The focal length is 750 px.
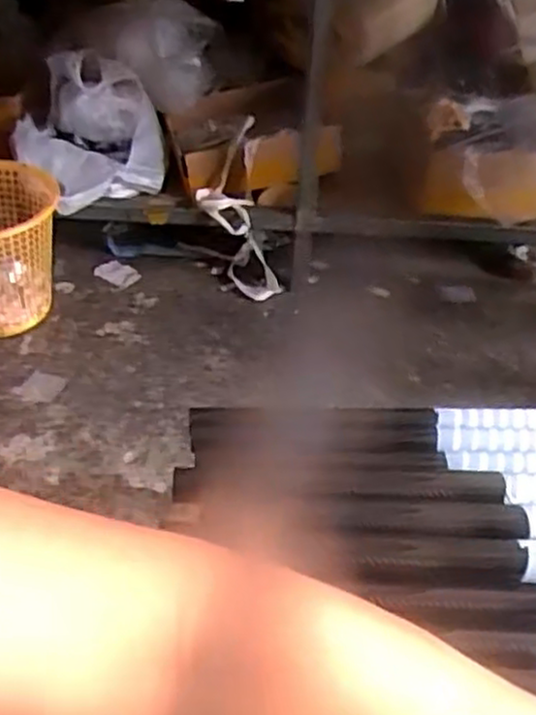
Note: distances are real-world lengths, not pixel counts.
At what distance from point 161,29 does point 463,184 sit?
68.3 cm

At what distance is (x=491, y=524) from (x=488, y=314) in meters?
1.277

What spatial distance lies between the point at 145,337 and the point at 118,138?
0.406 m

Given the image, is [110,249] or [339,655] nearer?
[339,655]

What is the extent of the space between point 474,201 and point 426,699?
1382 millimetres

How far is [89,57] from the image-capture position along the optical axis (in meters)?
1.484

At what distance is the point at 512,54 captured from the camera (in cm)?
182.6

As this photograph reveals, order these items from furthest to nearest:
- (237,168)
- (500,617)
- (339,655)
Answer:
(237,168), (500,617), (339,655)

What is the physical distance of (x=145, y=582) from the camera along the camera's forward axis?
276mm

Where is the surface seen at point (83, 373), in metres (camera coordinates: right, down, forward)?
(-0.337, 0.028, 1.358)

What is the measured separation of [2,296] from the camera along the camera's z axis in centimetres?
133.6

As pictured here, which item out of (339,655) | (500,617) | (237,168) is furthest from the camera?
(237,168)

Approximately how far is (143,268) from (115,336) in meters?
0.231

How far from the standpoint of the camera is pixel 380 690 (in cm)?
28.7

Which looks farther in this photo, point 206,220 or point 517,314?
point 517,314

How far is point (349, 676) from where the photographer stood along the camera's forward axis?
284 millimetres

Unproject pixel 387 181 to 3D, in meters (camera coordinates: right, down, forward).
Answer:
(0.249, -0.368, 1.574)

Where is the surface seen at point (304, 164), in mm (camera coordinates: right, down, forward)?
(77, -403, 1561)

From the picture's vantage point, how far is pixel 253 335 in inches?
57.88

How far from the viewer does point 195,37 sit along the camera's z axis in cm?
154.3

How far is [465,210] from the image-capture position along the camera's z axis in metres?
1.569

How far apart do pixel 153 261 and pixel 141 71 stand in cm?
39.3
